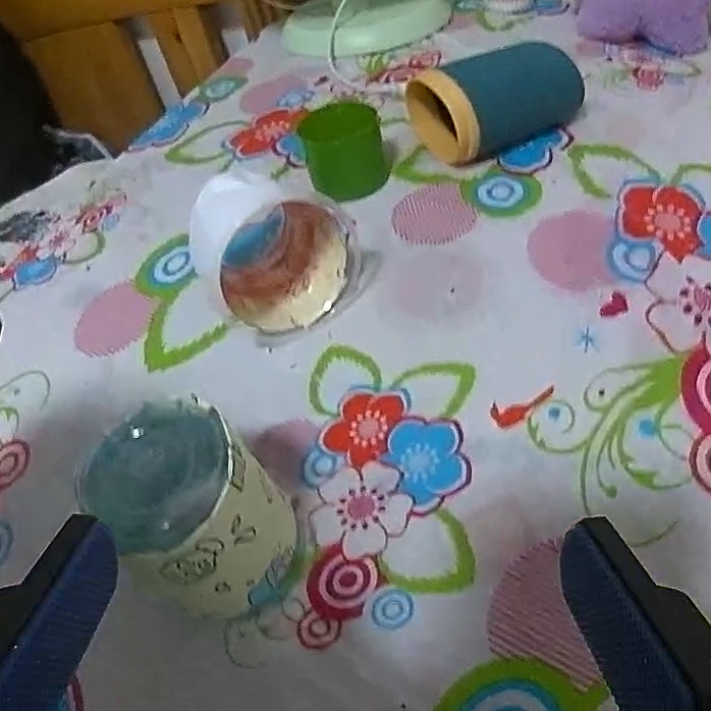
The breadth of the green plastic cup is about 48 mm.
Relative to the camera, the green plastic cup sits at a depth of 358 mm.
